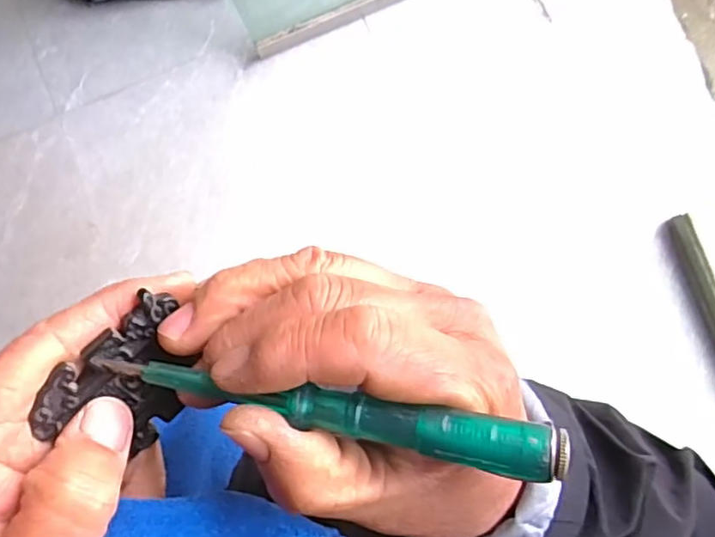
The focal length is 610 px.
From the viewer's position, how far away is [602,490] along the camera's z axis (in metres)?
0.262

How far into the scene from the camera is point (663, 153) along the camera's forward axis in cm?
143.1

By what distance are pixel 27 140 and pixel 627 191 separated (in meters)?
1.527

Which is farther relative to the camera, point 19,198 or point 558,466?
point 19,198

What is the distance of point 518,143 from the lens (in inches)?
62.83

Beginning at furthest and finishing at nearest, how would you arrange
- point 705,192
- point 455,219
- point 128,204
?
point 455,219, point 128,204, point 705,192

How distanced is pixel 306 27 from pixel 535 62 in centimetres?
58.0

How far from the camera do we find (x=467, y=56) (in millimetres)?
1558

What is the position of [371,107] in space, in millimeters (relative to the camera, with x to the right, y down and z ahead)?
(37, -428, 1616)

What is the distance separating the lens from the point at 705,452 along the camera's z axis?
151.8cm

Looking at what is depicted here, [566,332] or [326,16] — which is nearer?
[326,16]

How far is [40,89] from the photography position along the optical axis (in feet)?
5.158

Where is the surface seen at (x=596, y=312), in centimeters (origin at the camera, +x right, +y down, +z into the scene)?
(64.5, 11.8, 164.1)

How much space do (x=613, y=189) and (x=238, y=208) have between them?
3.101 ft

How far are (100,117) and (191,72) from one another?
26.3cm

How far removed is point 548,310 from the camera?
1728 mm

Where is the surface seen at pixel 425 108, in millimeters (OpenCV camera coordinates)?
(181, -426, 1620)

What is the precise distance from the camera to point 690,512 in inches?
11.56

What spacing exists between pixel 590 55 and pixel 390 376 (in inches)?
61.73

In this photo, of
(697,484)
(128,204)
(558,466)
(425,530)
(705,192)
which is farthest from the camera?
(128,204)

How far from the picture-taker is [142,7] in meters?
1.542

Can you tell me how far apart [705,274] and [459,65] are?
0.782 m
